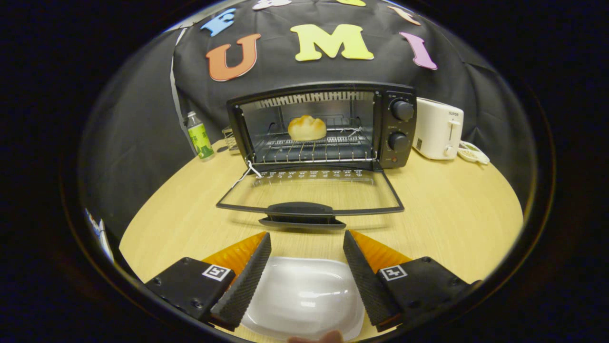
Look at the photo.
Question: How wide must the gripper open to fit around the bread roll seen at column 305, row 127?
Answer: 7.0 centimetres.

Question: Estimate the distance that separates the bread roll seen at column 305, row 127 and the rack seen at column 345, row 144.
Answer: 11.3 centimetres.

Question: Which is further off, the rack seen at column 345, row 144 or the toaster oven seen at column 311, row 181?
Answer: The rack.

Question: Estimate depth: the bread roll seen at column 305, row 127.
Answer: 26.4 centimetres.

